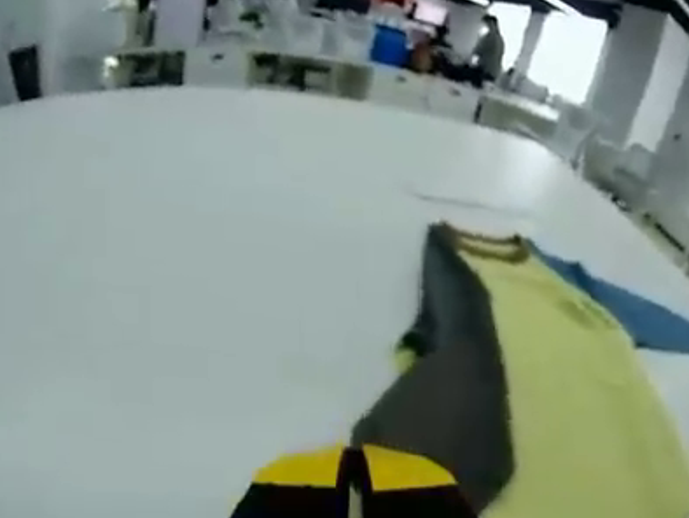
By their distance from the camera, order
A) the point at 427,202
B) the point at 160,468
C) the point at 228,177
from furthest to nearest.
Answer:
the point at 427,202, the point at 228,177, the point at 160,468

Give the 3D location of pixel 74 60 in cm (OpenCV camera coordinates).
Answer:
(-181.2, -138.9, 173.6)

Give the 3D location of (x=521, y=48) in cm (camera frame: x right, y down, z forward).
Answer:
(302.2, -372.7, 515.5)

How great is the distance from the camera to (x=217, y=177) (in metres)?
0.478

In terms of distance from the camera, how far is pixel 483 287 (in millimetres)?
377

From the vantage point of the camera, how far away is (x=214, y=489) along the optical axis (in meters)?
0.174

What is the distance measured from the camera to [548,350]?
1.054 feet

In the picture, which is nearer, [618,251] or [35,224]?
[35,224]

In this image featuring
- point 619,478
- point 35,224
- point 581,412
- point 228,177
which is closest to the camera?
point 619,478

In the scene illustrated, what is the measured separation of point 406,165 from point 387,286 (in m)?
0.356

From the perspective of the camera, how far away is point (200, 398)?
0.222 m

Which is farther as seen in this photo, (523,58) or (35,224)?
(523,58)

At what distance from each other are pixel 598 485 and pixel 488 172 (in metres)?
0.651

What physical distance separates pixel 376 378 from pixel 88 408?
211mm

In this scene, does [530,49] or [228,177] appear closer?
[228,177]

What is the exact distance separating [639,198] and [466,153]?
310.0 centimetres

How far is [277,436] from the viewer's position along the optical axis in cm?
21.3

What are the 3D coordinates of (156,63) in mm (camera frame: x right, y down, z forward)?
(-1967, -2094, 3161)

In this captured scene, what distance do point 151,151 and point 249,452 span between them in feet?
1.653

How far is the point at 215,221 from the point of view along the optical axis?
0.391 m

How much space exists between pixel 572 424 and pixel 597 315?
7.52 inches

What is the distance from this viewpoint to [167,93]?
829 millimetres

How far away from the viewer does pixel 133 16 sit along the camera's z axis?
1691 millimetres
